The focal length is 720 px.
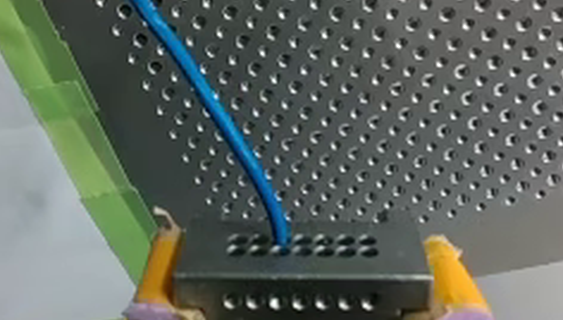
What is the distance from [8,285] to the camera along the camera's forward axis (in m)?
0.592

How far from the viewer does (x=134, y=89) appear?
1.517 feet

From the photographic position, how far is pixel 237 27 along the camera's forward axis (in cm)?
43.0

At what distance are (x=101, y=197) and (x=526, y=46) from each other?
306 mm

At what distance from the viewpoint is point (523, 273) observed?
0.550 meters

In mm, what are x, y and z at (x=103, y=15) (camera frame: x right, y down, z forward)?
(-106, -87, 432)

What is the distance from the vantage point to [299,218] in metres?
0.518

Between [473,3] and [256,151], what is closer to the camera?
[473,3]

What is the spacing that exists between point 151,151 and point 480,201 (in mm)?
230

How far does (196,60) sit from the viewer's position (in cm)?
44.6

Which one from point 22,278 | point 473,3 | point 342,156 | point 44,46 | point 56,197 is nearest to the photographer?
point 473,3

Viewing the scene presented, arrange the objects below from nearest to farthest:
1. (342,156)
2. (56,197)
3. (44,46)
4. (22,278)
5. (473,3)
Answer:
(473,3)
(44,46)
(342,156)
(56,197)
(22,278)

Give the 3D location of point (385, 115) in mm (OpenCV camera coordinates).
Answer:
(67, -28, 460)

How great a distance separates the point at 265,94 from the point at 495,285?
0.243 m

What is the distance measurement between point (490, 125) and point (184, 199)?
0.217 meters

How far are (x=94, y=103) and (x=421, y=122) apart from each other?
0.213m

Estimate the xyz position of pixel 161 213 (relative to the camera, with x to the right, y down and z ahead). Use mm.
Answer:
(-87, 39, 518)

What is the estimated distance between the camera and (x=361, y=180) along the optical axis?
494 mm

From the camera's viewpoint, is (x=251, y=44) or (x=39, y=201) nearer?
(x=251, y=44)

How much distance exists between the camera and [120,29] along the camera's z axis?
44.1 centimetres

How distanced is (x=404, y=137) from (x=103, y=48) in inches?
7.85

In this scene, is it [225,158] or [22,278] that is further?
[22,278]

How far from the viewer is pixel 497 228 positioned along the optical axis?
51.1 cm
